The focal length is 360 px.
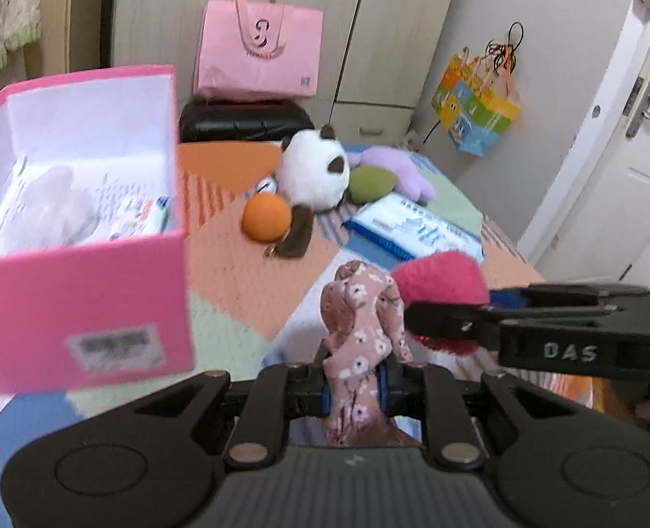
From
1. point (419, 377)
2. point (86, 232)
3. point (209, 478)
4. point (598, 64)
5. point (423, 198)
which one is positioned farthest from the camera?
point (598, 64)

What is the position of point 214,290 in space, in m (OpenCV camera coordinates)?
(-0.082, 0.020, 0.259)

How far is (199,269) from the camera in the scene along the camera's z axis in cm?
27.1

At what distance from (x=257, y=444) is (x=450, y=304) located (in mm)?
142

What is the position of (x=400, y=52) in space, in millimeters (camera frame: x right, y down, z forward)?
(248, -727, 1070)

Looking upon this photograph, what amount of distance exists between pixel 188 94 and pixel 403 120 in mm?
794

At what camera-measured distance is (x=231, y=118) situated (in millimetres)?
831

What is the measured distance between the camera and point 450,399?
0.261 ft

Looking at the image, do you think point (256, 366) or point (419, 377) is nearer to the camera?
point (419, 377)

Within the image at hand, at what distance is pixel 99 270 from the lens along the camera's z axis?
0.13m

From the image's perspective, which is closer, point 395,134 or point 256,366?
point 256,366

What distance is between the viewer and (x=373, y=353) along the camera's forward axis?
0.11 metres

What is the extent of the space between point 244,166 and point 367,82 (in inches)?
35.67

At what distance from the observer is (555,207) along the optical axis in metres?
0.84

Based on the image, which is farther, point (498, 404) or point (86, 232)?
point (86, 232)

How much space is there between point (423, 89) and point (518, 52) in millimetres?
459

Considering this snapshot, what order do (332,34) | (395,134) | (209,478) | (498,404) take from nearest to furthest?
(209,478) < (498,404) < (332,34) < (395,134)

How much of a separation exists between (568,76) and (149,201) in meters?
0.95

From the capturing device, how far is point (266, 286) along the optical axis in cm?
27.3

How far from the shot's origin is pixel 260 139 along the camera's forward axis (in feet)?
2.85

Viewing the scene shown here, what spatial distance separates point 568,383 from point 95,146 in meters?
0.55

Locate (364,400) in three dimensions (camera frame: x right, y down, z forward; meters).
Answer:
(0.011, 0.041, 0.102)

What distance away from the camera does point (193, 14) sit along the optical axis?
749 millimetres
